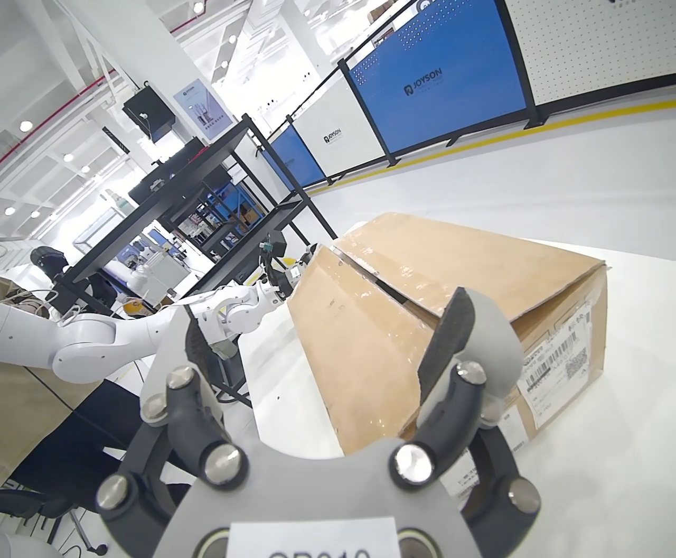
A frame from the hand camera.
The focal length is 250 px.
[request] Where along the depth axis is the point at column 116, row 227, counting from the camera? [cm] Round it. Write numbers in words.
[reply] seventy-one centimetres
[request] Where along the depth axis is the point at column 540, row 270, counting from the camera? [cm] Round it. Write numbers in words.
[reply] nineteen centimetres
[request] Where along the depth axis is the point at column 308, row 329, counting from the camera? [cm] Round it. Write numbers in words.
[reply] thirty-four centimetres
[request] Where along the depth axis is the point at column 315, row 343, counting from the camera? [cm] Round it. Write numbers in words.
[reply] thirty-one centimetres
